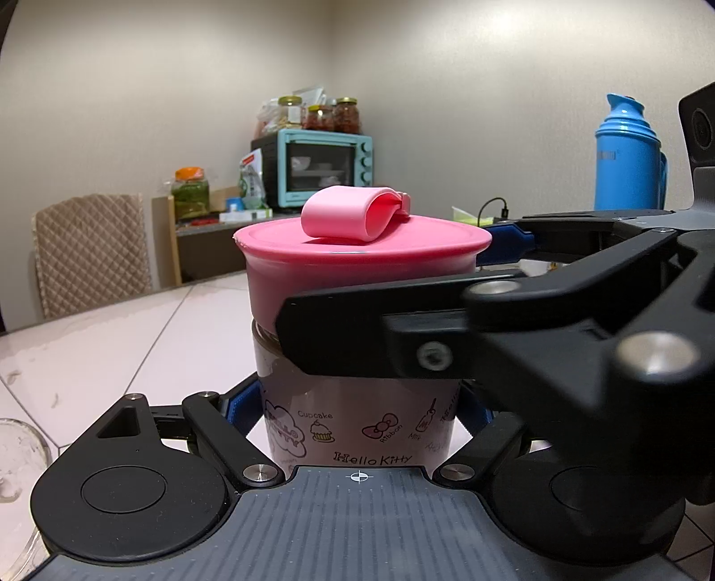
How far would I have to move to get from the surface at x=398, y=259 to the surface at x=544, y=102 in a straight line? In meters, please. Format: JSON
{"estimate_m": 1.072}
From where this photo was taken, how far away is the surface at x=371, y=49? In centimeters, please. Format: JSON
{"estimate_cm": 119.3}
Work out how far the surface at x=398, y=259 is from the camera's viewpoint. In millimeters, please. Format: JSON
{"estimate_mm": 82}
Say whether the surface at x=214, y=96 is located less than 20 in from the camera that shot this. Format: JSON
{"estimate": false}
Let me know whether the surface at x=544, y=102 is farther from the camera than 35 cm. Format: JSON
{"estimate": true}
